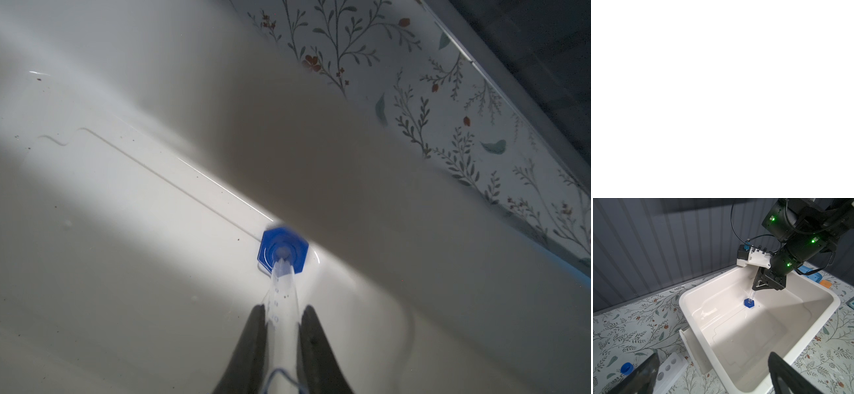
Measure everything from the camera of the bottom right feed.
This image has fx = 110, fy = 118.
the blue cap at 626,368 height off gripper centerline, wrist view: 3.7 in down
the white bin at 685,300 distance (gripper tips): 7.5 in
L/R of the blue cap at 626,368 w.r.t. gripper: left
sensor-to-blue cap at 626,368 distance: 7.1 in
